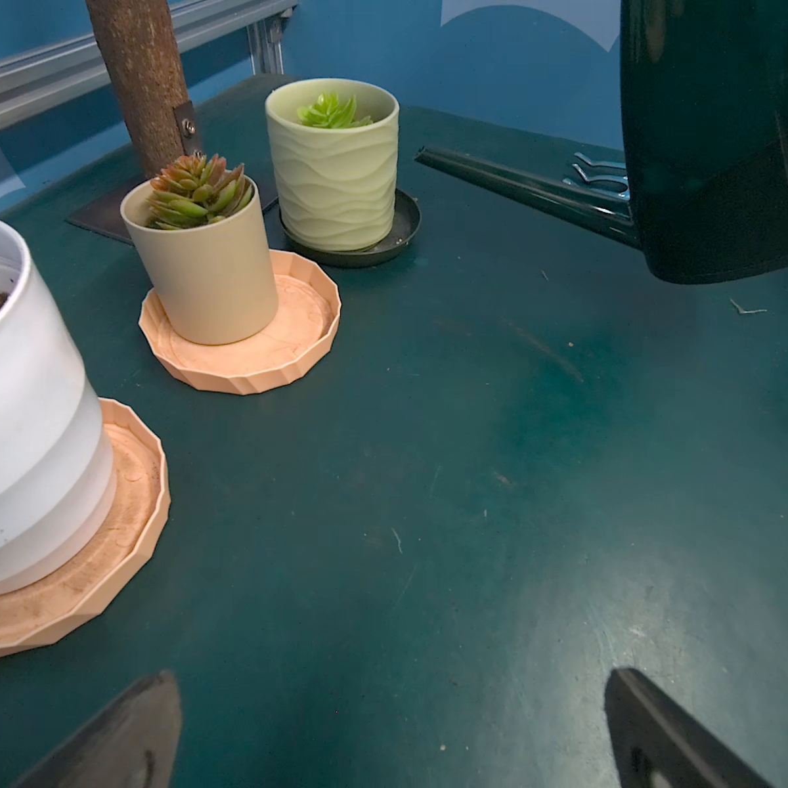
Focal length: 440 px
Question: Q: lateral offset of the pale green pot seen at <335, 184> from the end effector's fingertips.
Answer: left 1.8 in

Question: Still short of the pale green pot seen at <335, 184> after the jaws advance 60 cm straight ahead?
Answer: no

